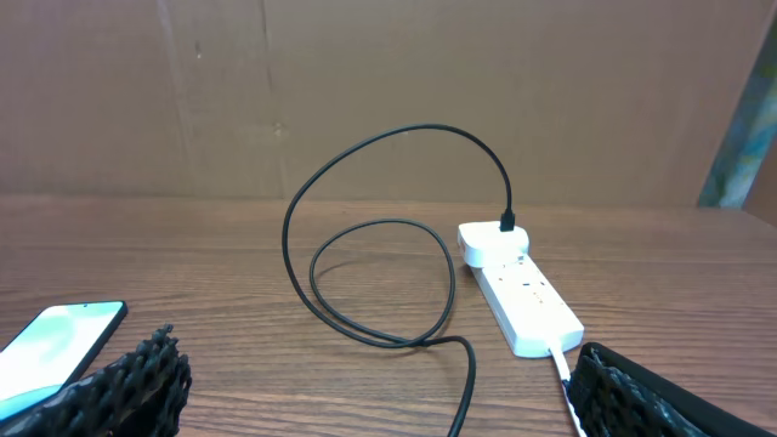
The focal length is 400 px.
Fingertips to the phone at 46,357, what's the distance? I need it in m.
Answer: 0.369 metres
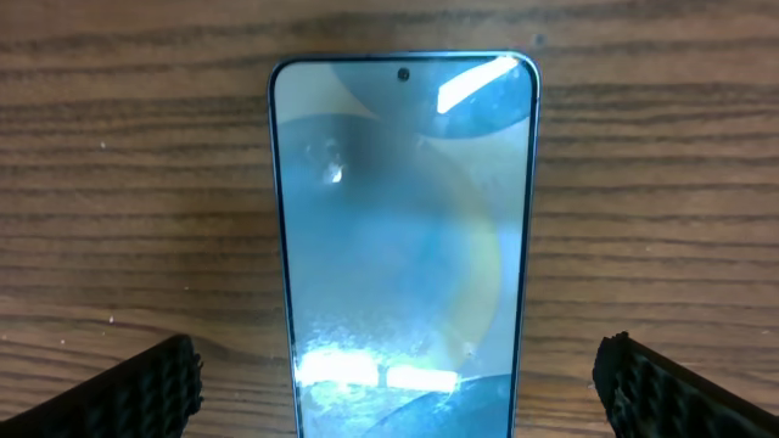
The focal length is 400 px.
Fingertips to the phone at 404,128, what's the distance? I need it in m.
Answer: 0.062 metres
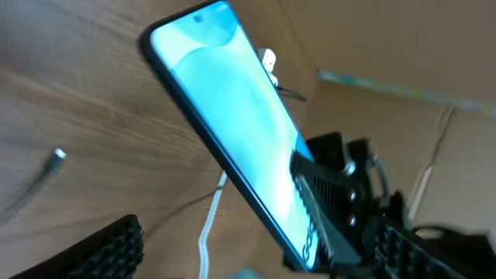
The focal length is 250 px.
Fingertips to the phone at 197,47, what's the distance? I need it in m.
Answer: 0.081 metres
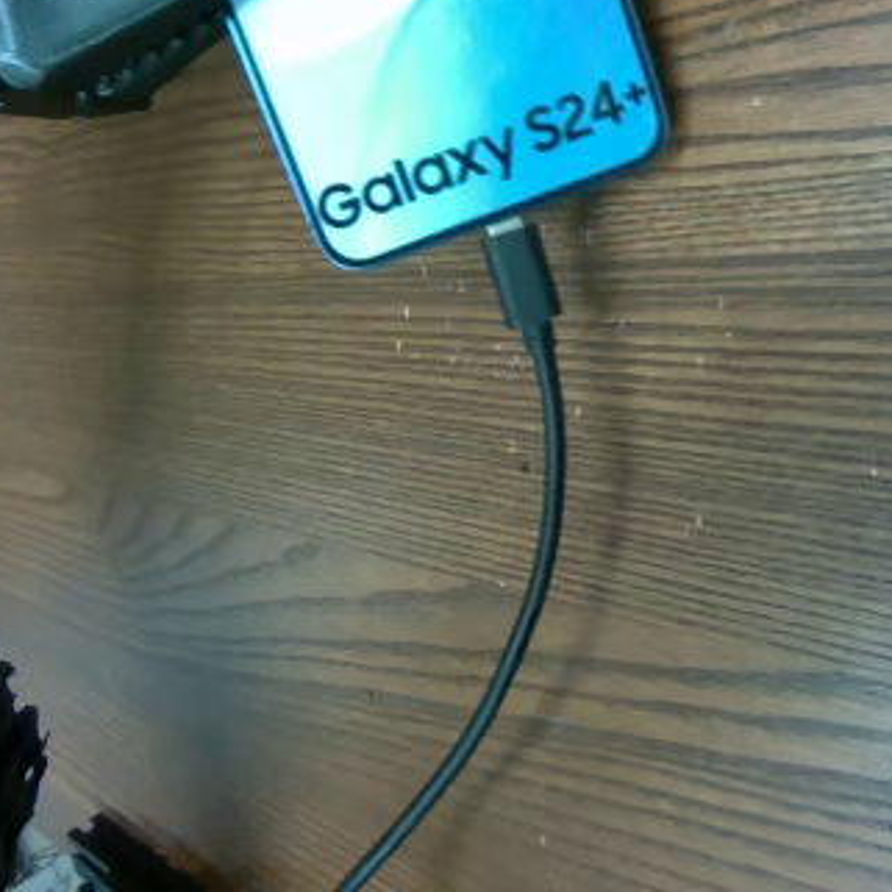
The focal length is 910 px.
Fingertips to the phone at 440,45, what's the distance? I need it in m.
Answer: 0.136 metres
